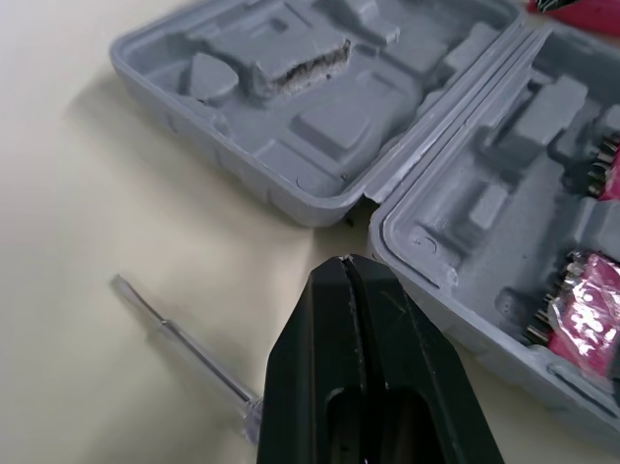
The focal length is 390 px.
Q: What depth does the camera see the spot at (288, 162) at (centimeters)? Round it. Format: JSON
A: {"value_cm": 16}
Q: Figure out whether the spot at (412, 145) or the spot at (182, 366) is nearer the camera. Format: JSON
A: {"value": "spot at (182, 366)"}
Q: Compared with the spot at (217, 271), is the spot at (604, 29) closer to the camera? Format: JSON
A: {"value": false}
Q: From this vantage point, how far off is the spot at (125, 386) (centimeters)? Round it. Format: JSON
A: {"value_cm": 11}
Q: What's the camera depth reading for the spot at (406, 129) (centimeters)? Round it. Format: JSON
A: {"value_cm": 17}
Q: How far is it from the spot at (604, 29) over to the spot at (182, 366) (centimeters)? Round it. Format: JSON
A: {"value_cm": 33}
